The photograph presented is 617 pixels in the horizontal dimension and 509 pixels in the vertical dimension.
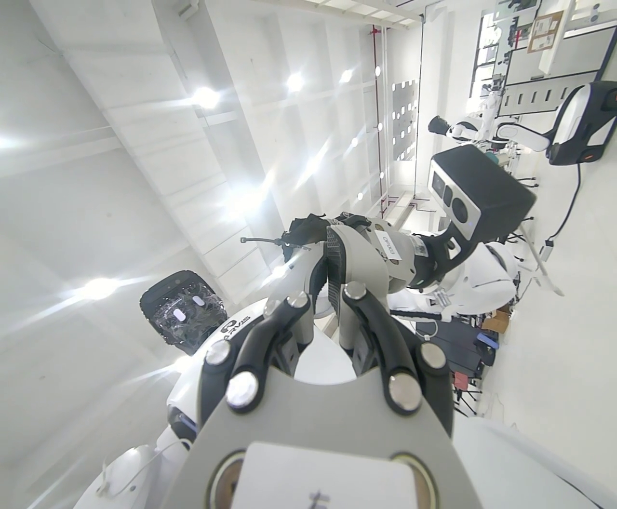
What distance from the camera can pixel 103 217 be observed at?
3.743 metres

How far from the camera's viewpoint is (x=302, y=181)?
5927 millimetres

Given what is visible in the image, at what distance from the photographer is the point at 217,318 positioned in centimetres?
58.4

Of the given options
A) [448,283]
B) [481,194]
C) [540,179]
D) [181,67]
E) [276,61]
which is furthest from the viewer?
[276,61]

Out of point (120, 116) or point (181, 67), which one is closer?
point (120, 116)

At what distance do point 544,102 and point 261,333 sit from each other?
3679 mm

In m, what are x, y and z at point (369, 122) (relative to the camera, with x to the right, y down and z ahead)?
(1.475, -3.961, 7.338)

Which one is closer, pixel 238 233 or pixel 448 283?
pixel 448 283

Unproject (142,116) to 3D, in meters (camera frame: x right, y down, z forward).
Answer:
(-3.107, -2.054, 3.627)

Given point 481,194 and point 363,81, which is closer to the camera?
point 481,194

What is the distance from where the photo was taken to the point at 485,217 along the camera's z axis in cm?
12.8

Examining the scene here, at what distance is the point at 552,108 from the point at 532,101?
8.25 inches

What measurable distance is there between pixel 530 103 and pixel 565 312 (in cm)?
225.4

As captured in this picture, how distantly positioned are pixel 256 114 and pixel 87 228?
3.710m

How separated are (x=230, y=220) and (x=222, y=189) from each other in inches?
28.81

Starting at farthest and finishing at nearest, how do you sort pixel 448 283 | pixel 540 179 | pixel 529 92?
1. pixel 540 179
2. pixel 529 92
3. pixel 448 283

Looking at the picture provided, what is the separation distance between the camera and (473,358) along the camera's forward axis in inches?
154.63

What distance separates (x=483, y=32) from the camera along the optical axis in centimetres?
545.4

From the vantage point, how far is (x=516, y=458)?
0.847 ft

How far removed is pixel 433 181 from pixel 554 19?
2.700m

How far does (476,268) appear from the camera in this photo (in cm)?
24.9

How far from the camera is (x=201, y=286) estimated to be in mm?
606

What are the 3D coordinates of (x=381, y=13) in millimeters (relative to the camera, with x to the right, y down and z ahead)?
(1447, -6006, 5752)
